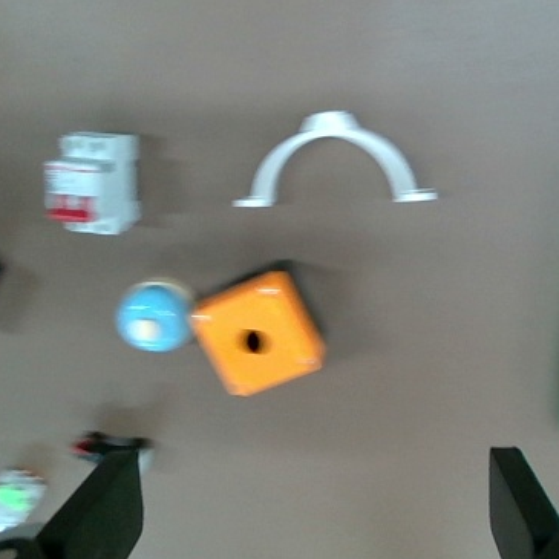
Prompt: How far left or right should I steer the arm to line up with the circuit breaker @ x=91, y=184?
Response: left 180mm

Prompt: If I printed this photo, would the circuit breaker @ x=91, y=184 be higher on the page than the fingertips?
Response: yes

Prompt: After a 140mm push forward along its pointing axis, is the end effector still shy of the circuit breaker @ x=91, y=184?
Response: yes

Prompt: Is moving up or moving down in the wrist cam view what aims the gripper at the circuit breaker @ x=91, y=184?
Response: up

